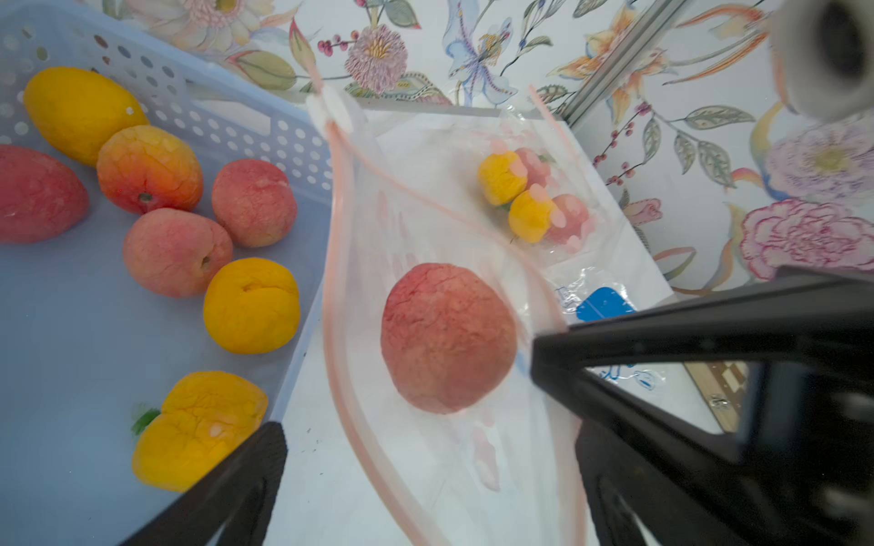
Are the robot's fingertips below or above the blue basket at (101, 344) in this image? Below
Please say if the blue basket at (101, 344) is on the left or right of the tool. Left
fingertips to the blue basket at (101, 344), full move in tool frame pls 224 millimeters left, 50 millimeters down, 100 millimeters forward
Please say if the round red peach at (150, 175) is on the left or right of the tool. Left
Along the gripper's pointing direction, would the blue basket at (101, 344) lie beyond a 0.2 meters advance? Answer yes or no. No
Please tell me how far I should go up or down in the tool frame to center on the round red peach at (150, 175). 44 millimeters up
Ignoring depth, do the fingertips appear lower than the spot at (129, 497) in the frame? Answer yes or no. No
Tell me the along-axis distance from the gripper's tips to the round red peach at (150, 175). 161 millimeters
